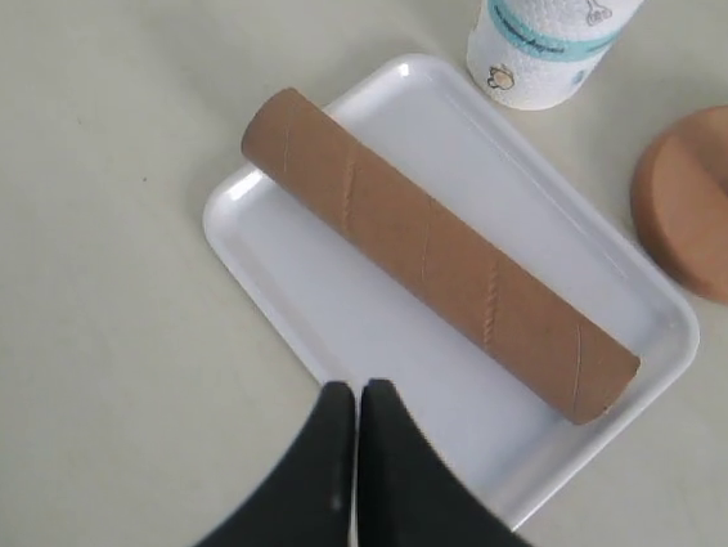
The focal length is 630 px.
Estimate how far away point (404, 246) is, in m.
0.345
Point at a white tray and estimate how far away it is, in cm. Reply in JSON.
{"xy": [327, 323], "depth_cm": 37.9}
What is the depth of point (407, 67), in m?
0.425
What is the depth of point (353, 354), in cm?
37.4
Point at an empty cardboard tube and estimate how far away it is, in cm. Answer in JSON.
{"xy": [436, 252], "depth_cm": 34.1}
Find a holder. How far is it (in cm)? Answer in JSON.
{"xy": [713, 209], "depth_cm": 38.2}
